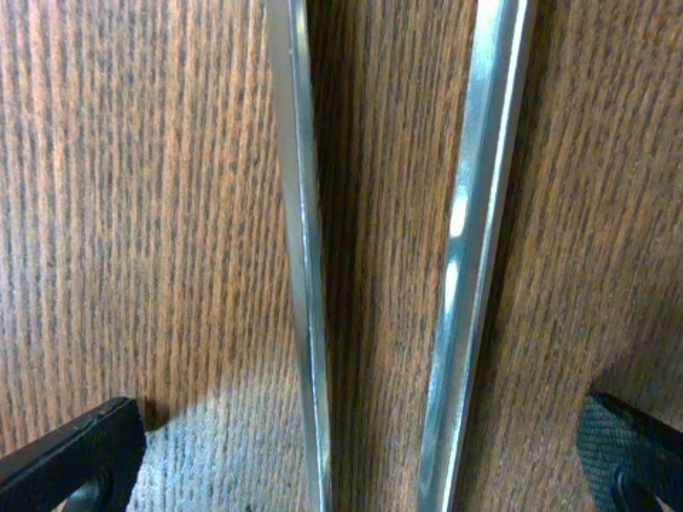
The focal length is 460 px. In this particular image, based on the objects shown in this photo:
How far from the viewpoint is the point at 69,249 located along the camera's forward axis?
0.090 meters

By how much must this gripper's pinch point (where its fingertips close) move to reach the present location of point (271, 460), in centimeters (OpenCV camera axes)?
(-1.9, 1.2, 0.8)

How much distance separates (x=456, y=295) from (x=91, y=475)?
72 mm

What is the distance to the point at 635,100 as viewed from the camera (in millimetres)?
75

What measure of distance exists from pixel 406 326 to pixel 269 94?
0.050 m

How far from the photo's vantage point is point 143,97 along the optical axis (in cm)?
8.1

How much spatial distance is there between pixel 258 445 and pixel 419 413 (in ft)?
0.119

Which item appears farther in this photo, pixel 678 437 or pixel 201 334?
pixel 201 334

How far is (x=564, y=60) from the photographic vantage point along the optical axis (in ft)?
0.244

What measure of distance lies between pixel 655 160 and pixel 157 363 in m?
0.103

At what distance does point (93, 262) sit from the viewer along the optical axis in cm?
9.1

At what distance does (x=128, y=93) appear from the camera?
0.264 feet

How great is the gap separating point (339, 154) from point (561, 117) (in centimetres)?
3.9

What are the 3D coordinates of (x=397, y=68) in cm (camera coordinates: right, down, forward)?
(0.9, -3.1, 7.7)

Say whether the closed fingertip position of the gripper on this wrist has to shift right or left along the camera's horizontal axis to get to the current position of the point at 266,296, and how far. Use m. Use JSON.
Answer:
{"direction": "left", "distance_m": 0.018}

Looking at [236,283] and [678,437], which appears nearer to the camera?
[678,437]

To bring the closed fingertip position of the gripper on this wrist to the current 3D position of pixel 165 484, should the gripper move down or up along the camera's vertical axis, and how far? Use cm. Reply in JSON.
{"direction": "down", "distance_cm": 1.9}

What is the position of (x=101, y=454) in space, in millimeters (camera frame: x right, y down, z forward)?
(-42, 35, 83)

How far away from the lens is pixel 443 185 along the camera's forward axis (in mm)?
82

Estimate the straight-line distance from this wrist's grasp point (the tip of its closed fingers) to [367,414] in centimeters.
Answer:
0.4

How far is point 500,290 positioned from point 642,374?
0.036 m

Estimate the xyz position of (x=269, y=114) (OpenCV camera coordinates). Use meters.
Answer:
(-0.012, -0.024, 0.080)

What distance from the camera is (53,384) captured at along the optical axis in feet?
0.328

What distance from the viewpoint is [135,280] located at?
9.2 centimetres

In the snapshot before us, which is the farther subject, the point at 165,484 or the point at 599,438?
the point at 165,484
